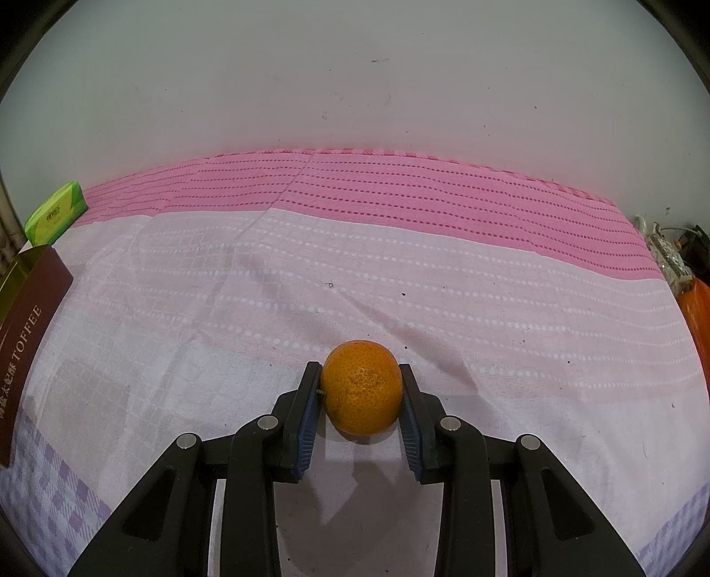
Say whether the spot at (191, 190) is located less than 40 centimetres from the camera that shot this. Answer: Yep
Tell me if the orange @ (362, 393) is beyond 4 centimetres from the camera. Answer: Yep
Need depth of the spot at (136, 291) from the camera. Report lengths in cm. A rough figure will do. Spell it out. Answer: Sixteen centimetres
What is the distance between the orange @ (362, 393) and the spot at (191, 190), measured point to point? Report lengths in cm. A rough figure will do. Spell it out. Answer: Thirty centimetres
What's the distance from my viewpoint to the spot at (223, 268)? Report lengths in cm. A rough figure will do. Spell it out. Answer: Seventeen centimetres
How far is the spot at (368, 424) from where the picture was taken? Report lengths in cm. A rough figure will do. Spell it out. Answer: Nine centimetres
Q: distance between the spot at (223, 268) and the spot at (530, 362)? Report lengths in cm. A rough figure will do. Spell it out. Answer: Twenty centimetres
